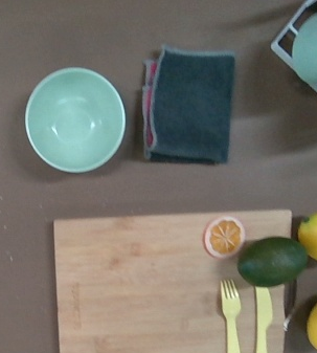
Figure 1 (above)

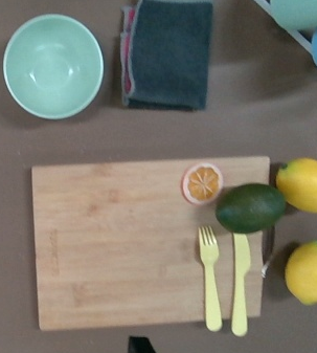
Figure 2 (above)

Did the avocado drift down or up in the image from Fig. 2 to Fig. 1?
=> Down.
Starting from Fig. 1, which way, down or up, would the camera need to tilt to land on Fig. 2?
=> Down.
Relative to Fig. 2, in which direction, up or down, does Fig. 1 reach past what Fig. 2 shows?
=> Up.
